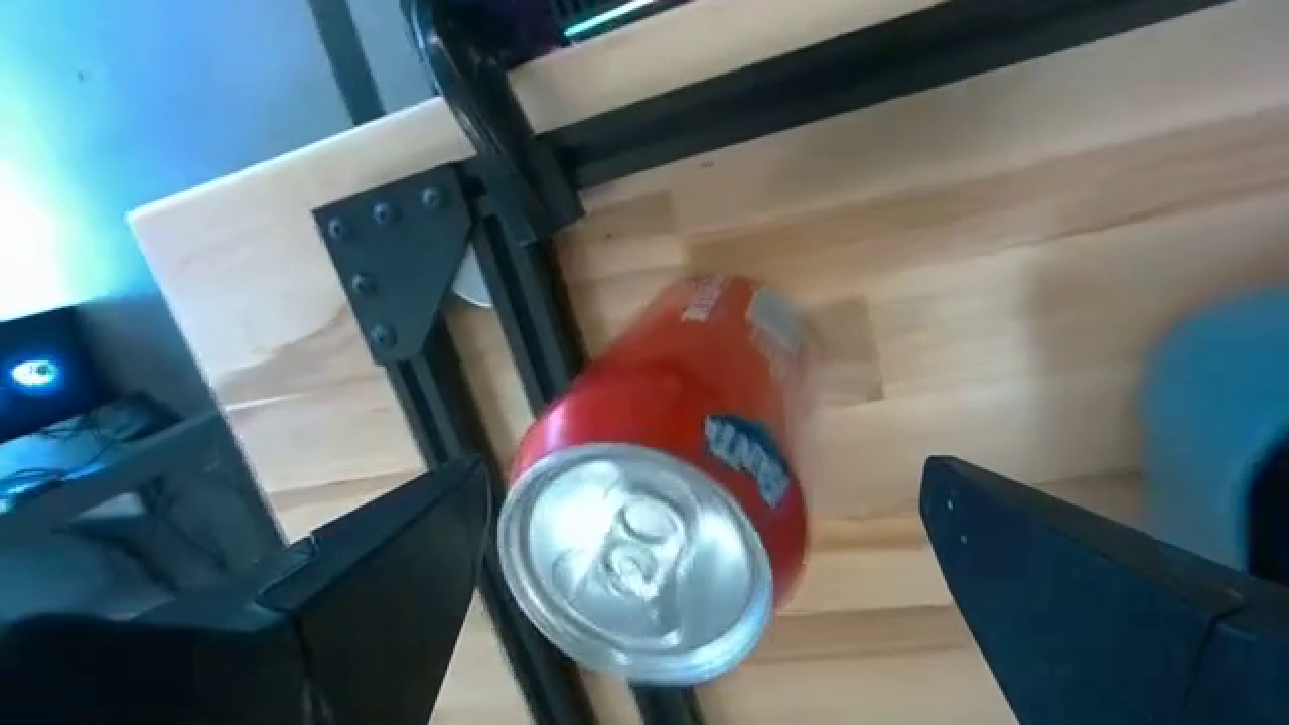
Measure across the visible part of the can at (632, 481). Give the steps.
Actual size ≈ 5.6 cm
Edge pixels: (510, 481), (800, 481)
Apparent size = 800 - 510 = 290 px
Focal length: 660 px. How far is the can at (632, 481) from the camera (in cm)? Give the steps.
Distance = focal length × actual size / apparent size = 660 × 5.6 / 290 = 12.7 cm
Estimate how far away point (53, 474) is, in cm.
129.7
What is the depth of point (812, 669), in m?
0.274
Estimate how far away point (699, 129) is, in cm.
20.2
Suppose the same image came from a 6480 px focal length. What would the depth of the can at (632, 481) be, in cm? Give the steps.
Distance = focal length × actual size / apparent size = 6480 × 5.6 / 290 = 125.1 cm
